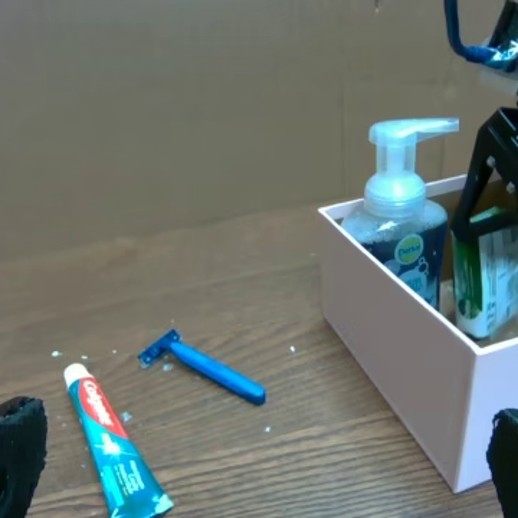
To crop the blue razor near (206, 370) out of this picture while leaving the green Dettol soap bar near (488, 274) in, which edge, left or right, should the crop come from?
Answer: left
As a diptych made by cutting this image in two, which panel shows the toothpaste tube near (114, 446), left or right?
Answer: left
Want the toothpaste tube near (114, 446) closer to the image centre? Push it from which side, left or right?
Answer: left
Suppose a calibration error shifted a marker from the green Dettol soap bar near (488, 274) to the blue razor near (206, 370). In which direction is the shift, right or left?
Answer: left
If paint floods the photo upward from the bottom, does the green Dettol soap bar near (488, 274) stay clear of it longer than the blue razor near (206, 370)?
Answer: yes
